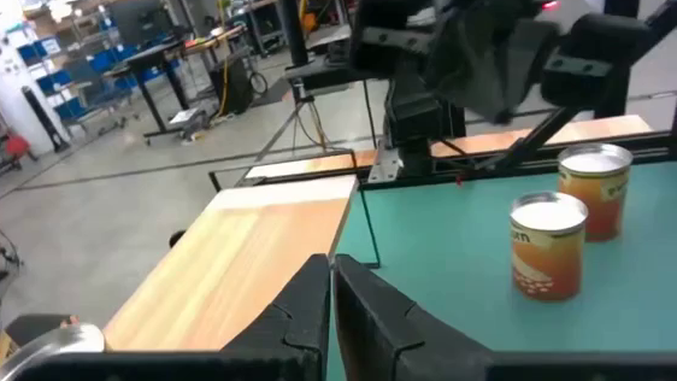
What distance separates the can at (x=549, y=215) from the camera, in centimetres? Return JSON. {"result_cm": 39}
